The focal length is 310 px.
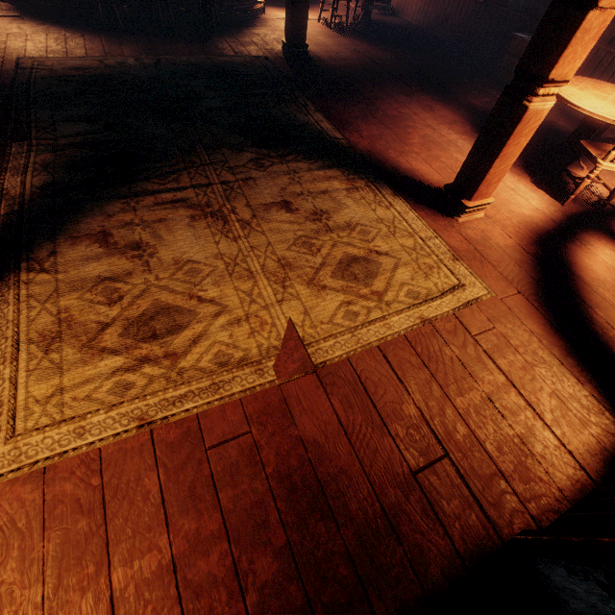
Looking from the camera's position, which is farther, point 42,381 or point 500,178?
point 500,178

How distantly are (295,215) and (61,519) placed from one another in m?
2.53

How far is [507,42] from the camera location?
20.5ft

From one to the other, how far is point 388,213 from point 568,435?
222 cm

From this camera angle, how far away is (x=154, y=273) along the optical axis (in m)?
2.27

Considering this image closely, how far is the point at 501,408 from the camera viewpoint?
1996 millimetres

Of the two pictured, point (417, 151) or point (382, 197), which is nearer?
point (382, 197)

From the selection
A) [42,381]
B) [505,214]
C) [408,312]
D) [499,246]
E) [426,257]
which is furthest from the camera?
[505,214]

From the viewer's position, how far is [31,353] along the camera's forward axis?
1.82 metres

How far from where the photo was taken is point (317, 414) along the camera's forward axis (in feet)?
6.02

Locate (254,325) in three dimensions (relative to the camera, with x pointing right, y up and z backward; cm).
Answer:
(-37, -12, -211)

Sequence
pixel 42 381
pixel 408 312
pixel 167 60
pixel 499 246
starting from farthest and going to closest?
pixel 167 60, pixel 499 246, pixel 408 312, pixel 42 381

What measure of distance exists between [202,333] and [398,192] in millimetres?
2553

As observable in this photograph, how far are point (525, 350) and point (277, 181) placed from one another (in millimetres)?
2641

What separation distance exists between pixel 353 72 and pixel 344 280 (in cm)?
487

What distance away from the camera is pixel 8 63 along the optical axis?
4.01 m

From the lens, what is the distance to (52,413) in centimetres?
164

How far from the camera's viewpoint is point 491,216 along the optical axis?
3.27m

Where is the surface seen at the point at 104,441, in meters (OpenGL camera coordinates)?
(-1.06, -0.70, -1.60)

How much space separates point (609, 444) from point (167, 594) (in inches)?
103

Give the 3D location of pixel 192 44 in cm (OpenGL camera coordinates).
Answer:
(-195, 447, -523)

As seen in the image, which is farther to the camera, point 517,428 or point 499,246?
point 499,246

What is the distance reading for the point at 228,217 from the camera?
2711mm
